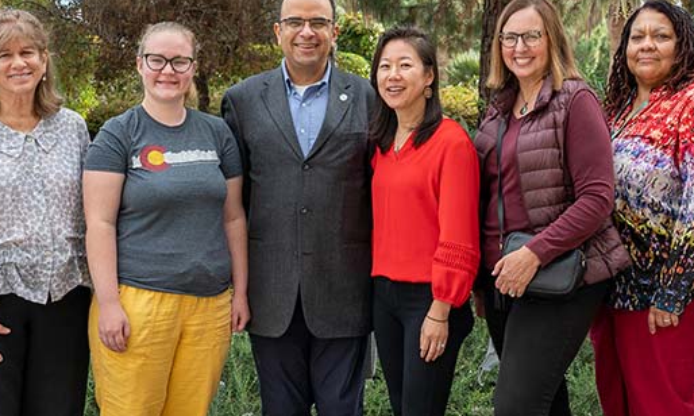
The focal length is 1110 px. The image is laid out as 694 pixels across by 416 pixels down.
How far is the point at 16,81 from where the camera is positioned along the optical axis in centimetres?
350

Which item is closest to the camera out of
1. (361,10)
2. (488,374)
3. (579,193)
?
(579,193)

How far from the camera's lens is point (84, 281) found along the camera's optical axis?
3.58m

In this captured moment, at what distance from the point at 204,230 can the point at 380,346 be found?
2.27 ft

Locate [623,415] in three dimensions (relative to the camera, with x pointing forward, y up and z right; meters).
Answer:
(3.76, -0.71, 0.94)

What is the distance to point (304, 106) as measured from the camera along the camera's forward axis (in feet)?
12.6

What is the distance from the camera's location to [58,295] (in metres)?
3.51

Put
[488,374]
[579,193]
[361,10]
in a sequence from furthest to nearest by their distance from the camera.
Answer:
[361,10]
[488,374]
[579,193]

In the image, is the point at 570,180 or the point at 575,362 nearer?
the point at 570,180

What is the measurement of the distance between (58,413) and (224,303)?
64 centimetres

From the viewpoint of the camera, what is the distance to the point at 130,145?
11.7 ft

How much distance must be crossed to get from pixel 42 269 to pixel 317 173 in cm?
94

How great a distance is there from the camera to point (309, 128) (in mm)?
3810

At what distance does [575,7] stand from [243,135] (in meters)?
7.20

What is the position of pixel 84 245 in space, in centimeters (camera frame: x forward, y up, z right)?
(359, -12, -84)

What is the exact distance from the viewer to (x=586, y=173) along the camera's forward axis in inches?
129

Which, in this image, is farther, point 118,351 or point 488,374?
point 488,374

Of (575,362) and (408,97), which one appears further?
(575,362)

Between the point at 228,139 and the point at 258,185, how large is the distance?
0.19 metres

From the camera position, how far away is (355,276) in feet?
12.3

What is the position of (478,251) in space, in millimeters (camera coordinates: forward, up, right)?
(3424, -136, 407)

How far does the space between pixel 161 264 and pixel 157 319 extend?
18cm

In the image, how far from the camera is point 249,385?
4.85 meters
